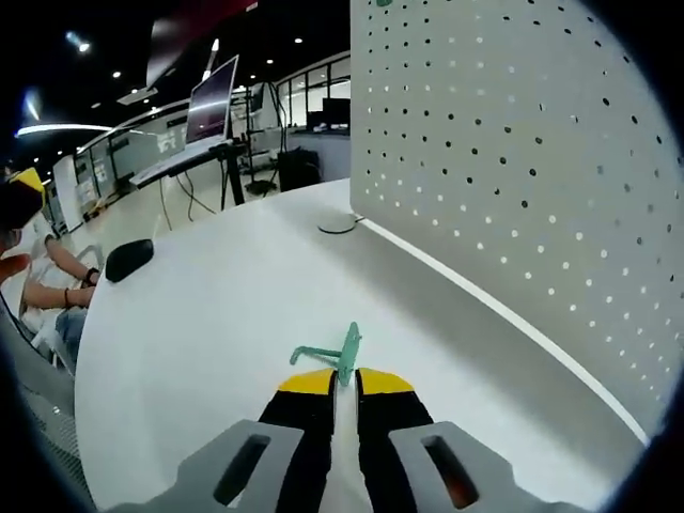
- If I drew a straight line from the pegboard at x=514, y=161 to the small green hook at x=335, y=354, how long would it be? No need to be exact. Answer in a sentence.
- That's roughly 19 centimetres.
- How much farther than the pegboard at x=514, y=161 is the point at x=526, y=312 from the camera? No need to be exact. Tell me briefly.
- 3 centimetres behind.
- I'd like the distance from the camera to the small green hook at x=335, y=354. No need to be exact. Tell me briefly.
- 14 centimetres or so.
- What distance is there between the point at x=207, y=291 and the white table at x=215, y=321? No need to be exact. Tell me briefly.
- Close to 5 centimetres.
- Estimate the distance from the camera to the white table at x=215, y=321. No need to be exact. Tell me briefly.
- 17 centimetres, roughly.
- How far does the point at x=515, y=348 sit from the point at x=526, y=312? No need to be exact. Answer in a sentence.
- That's roughly 3 centimetres.
